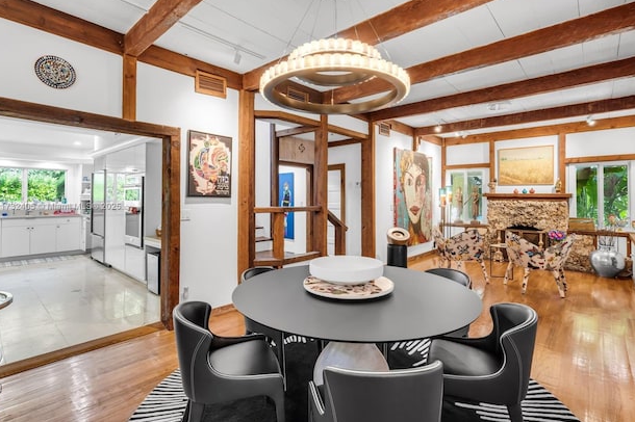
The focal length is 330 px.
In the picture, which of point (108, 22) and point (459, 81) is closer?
point (108, 22)

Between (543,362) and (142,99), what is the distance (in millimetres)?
4498

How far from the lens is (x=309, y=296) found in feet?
6.71

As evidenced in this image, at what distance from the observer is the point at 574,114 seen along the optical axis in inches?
219

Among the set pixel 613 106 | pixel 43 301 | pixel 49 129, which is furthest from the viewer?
pixel 49 129

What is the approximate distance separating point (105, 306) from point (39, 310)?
71cm

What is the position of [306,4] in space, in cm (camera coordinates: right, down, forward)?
(-9, -165, 260)

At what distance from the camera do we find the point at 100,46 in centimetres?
301

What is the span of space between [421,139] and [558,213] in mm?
3239

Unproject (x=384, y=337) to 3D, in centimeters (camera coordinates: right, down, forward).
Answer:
(30, 56, 147)

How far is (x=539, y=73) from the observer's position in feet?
13.7

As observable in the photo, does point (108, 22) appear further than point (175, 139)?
No

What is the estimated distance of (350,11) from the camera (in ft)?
8.76

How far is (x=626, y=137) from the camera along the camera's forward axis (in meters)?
6.20

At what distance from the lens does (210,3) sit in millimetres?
2629

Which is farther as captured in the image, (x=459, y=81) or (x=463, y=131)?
(x=463, y=131)

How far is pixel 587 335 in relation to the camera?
3.41 m

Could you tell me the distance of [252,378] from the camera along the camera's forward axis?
1.67 m

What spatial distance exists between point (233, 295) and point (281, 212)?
2397 mm

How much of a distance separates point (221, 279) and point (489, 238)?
6.12 metres

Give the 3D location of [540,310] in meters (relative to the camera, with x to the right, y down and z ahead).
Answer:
(2.87, 1.28, 4.21)

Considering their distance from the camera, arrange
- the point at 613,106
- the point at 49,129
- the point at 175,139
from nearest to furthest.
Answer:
the point at 175,139, the point at 613,106, the point at 49,129

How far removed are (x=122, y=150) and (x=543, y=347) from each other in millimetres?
7052
